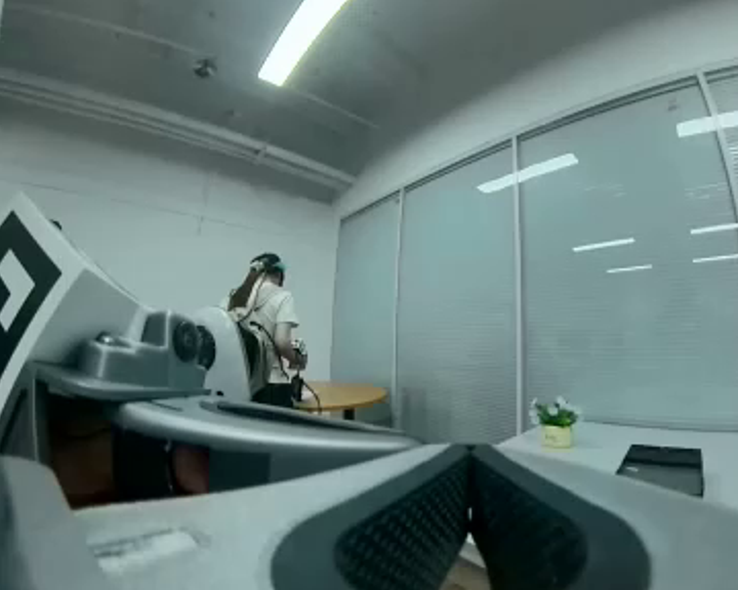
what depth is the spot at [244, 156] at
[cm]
319.8 cm
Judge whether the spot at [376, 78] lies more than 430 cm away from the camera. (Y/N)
N
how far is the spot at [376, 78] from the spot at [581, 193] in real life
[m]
2.680 m
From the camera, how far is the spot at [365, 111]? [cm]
351.5 cm
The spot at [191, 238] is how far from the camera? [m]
3.264 m
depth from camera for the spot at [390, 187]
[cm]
294.5 cm
